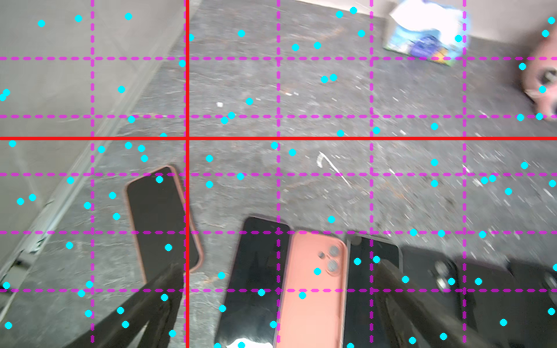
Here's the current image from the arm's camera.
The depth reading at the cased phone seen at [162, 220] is 27.2 centimeters.
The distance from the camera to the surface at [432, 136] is 34.7 centimeters.
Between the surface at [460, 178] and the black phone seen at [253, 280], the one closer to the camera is the black phone seen at [253, 280].
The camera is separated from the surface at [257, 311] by 23.9 centimeters.
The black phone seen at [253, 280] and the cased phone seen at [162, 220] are 14.7 centimeters apart.
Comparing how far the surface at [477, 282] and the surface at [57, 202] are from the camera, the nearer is the surface at [477, 282].
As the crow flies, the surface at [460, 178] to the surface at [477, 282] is 14.3 centimeters.
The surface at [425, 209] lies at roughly 29.8 centimeters from the camera.
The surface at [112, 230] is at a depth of 27.4 centimeters.
